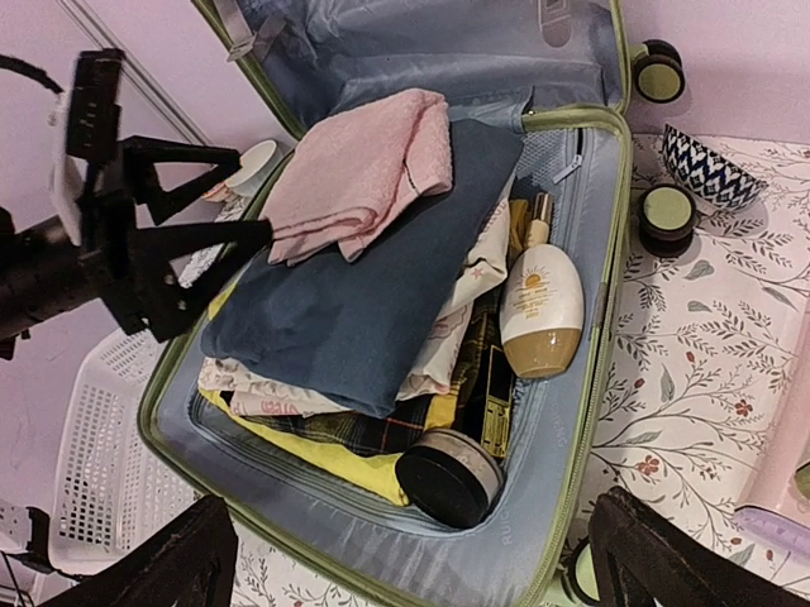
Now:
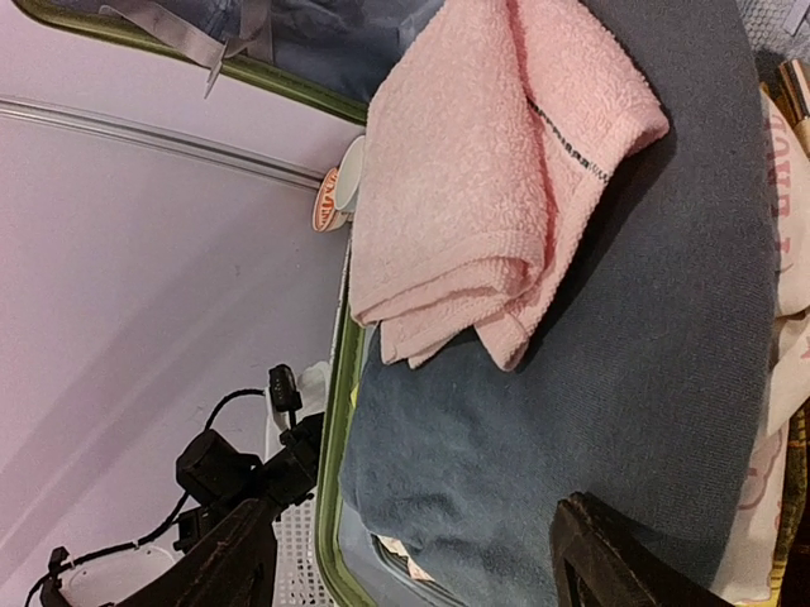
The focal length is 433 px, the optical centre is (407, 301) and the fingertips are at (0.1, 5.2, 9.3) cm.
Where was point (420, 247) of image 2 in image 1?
[323, 201]
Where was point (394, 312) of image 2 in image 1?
[291, 233]
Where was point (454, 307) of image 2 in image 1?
[333, 230]
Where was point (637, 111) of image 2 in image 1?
[440, 176]
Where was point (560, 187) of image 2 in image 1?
[400, 193]
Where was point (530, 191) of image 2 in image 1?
[388, 190]
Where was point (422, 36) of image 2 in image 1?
[369, 106]
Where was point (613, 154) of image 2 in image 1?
[424, 187]
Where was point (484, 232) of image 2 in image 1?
[364, 197]
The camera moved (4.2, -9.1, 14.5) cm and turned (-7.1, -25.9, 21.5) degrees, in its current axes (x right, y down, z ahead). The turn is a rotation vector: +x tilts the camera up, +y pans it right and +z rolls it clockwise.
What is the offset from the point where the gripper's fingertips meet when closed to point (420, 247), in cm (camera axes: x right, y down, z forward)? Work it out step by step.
Same point in image 1: (323, 201)
Lens distortion: small
With the camera's turn undone = (323, 201) rotated by (7.1, 25.9, -21.5) degrees = (475, 146)
Parallax in y = 146 − 247 = -101 px
Pixels from centre = 146 − 301 = -155 px
Depth = (focal length × move down − pixels from centre × move ahead) ÷ parallax = (433 × (-9.1) − (-155) × 14.5) ÷ (-101) = (-3940.3 − (-2247.5)) ÷ (-101) = -1692.8 ÷ (-101) = 16.8 cm
Right of the camera = (x − centre x) × depth ÷ focal length = (420 − 407) × 16.8 ÷ 433 = 0.5 cm
Down from the camera = (y − centre y) × depth ÷ focal length = (247 − 301) × 16.8 ÷ 433 = -2.1 cm
From the fingertips = (right, down, depth) − fingertips = (0.5, -2.1, 16.8) − (0.1, 5.2, 9.3) = (0.4, -7.3, 7.5) cm
Is that point where the fingertips would close? no
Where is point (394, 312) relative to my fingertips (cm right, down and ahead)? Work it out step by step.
Same point in image 1: (291, 233)
Lens distortion: small
With the camera's turn undone = (291, 233) rotated by (7.1, 25.9, -21.5) degrees = (459, 191)
Parallax in y = 191 − 312 = -121 px
Pixels from centre = 191 − 301 = -110 px
Depth = (focal length × move down − pixels from centre × move ahead) ÷ parallax = (433 × (-9.1) − (-110) × 14.5) ÷ (-121) = (-3940.3 − (-1595)) ÷ (-121) = -2345.3 ÷ (-121) = 19.4 cm
Right of the camera = (x − centre x) × depth ÷ focal length = (394 − 407) × 19.4 ÷ 433 = -0.6 cm
Down from the camera = (y − centre y) × depth ÷ focal length = (312 − 301) × 19.4 ÷ 433 = 0.5 cm
From the fingertips = (right, down, depth) − fingertips = (-0.6, 0.5, 19.4) − (0.1, 5.2, 9.3) = (-0.7, -4.7, 10.1) cm
Is that point where the fingertips would close? no
